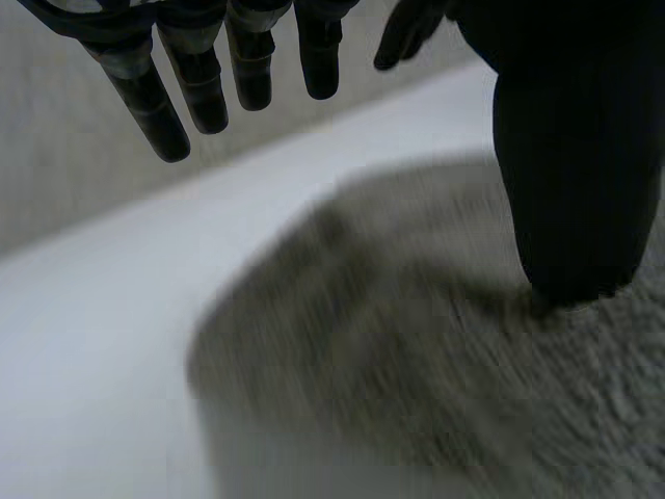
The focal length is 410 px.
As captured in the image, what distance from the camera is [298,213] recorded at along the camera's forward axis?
0.38 metres

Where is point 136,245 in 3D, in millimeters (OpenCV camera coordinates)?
(-214, -8, 441)

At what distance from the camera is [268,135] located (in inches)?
26.71

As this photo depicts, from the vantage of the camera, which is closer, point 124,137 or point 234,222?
point 234,222

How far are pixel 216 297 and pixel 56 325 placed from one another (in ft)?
0.48

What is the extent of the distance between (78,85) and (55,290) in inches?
11.83

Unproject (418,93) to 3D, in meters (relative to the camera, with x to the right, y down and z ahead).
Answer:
(0.150, -0.284, 0.721)

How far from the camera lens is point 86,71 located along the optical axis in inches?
21.06

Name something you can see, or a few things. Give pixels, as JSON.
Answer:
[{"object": "towel", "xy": [437, 342]}]

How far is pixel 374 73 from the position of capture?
2.406 ft

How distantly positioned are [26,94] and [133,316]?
15.92 inches

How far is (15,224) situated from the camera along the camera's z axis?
0.55m

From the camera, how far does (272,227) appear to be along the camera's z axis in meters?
0.37

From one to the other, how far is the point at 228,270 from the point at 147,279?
3.38 inches

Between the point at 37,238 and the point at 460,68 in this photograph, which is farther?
the point at 460,68

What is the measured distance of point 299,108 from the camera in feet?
2.26

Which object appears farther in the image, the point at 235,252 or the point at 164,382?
the point at 235,252

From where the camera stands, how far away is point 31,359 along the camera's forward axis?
292 millimetres
